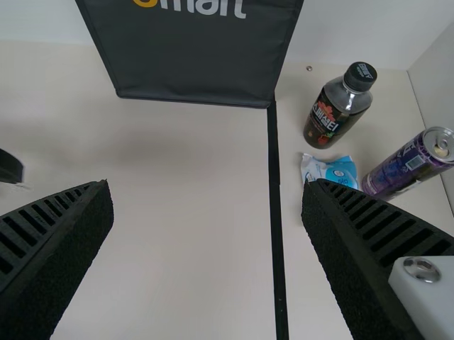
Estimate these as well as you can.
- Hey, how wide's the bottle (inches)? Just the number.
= 2.7
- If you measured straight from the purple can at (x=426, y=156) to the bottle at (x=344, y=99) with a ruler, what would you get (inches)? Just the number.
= 5.1
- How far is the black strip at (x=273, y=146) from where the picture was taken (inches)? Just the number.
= 19.8
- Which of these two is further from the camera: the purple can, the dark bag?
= dark bag
